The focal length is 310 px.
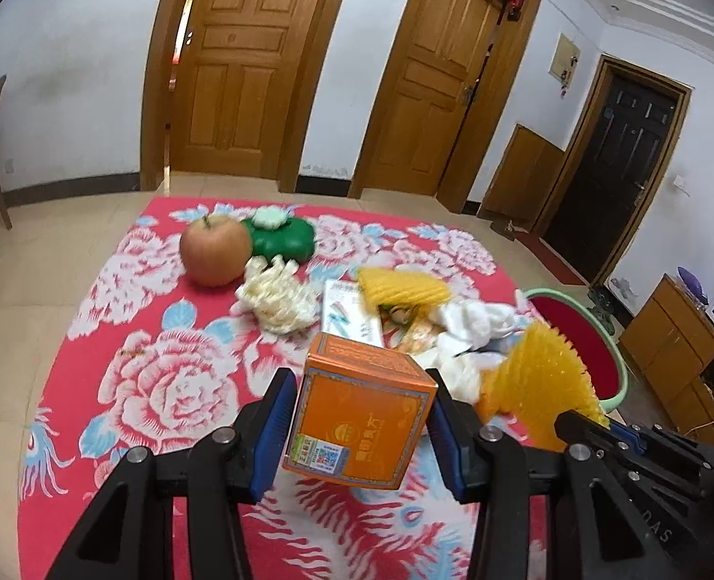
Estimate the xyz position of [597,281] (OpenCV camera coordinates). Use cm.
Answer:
(198.7, -8.4, 200.4)

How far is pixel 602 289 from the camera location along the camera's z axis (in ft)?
6.429

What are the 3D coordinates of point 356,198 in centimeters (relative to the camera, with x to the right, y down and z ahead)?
(-0.6, -61.2, 201.6)

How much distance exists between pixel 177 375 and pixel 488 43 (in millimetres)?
2715

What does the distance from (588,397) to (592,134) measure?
3140 millimetres

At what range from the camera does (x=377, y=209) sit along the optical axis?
1.969 metres

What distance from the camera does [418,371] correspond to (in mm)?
110

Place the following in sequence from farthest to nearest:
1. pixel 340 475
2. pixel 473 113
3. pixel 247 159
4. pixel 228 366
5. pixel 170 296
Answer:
pixel 473 113 > pixel 247 159 > pixel 170 296 > pixel 228 366 > pixel 340 475

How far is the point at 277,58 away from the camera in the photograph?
1424mm

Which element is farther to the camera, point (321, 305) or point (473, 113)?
point (473, 113)

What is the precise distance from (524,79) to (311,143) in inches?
65.86

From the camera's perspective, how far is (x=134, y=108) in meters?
1.135

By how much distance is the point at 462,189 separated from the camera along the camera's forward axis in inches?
88.83

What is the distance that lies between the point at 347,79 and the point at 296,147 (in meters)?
0.506

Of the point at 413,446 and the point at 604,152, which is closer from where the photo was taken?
the point at 413,446

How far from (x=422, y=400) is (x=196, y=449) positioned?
0.227 feet

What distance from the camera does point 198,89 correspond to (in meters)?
1.450

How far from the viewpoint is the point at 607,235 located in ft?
6.496

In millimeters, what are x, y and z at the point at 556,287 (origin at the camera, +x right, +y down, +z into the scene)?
(1395, -26, 1851)

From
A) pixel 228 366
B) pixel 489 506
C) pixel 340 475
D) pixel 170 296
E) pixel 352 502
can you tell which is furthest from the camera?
pixel 170 296

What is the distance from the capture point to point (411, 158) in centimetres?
220.9

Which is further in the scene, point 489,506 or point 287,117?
point 287,117

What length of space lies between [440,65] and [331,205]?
1320mm
